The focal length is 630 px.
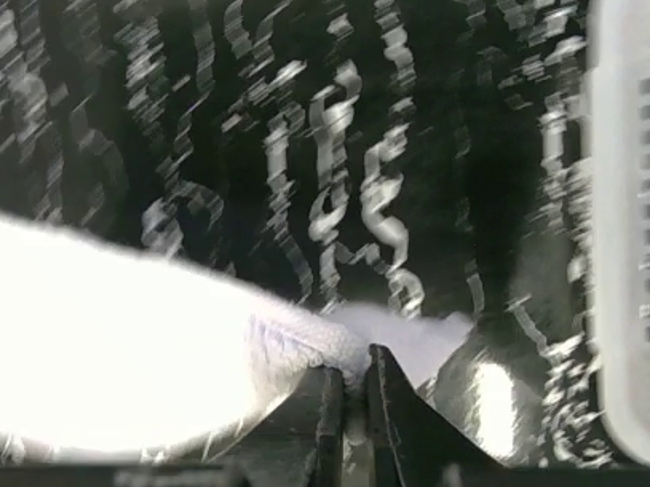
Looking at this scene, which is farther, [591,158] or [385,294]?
[385,294]

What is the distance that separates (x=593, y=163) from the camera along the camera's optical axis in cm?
39.7

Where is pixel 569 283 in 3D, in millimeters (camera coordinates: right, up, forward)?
(163, -27, 406)

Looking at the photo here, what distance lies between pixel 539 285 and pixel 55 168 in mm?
371

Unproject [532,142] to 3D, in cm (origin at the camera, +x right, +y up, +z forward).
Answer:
(13.7, 6.6, 40.9)

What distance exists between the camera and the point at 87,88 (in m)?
0.486

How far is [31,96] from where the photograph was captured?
0.497 metres

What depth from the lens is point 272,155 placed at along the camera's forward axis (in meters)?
0.453

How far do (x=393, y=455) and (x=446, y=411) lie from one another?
366 mm

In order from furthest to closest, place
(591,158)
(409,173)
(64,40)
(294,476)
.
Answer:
(64,40), (409,173), (591,158), (294,476)

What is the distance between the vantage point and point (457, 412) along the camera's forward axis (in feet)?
1.404

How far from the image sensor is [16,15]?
19.61 inches

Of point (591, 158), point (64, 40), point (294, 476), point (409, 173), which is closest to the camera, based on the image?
point (294, 476)

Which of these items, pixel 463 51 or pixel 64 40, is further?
pixel 64 40

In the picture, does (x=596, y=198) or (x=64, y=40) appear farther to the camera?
(x=64, y=40)

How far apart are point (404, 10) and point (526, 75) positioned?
93 mm

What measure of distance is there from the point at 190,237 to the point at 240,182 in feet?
0.183

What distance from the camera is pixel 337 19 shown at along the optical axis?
0.437m

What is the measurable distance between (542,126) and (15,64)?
0.396 meters

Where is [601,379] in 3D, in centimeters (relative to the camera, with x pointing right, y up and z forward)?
(17.4, -8.6, 38.0)

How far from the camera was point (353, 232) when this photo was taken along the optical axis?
441mm

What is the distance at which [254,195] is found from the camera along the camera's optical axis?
1.500 ft

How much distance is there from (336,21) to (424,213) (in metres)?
0.145
